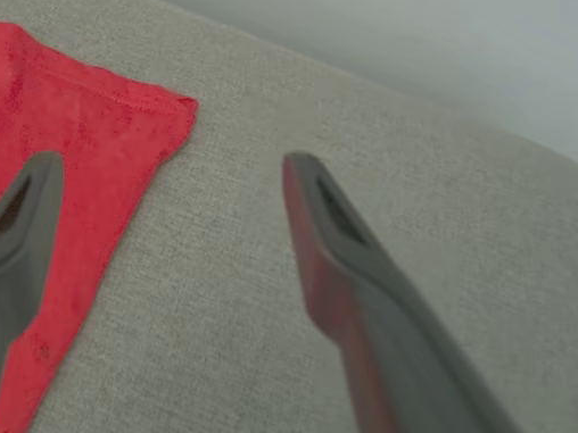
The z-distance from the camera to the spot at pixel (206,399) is 270 millimeters.
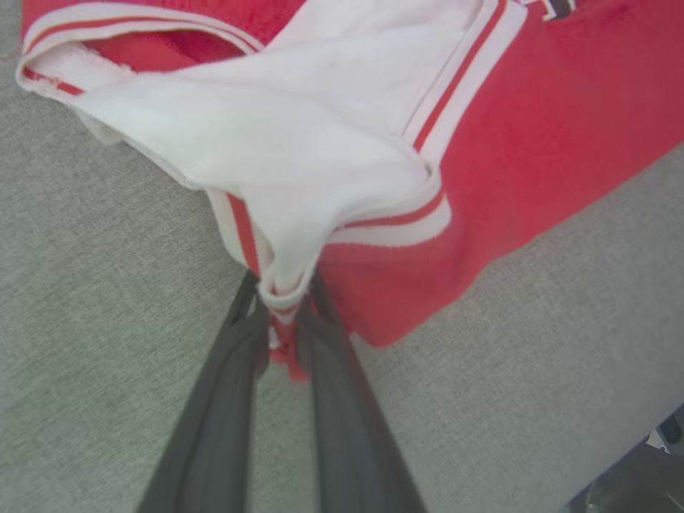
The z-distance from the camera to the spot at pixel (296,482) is 139 millimeters.
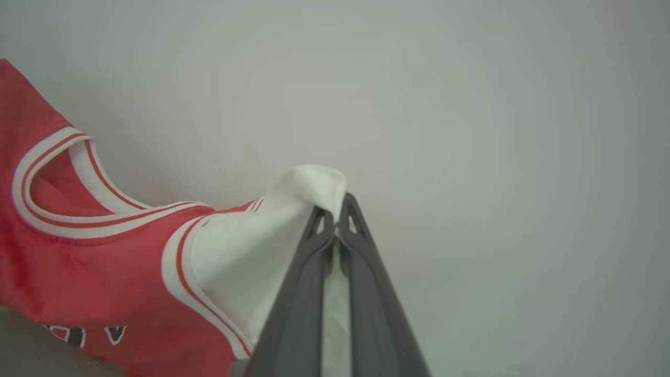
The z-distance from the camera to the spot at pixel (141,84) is 303 millimeters.
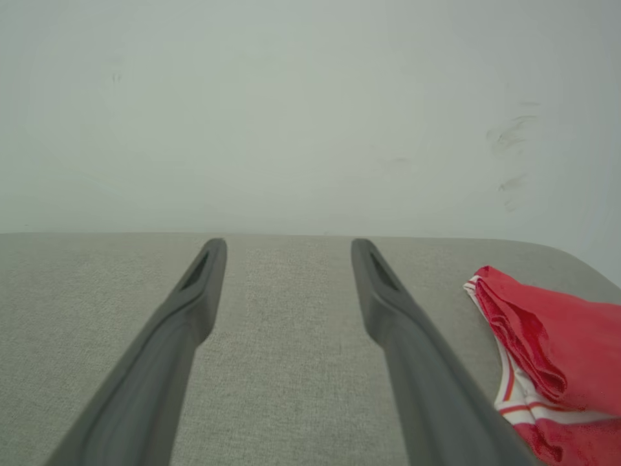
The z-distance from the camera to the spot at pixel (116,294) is 344 millimeters.
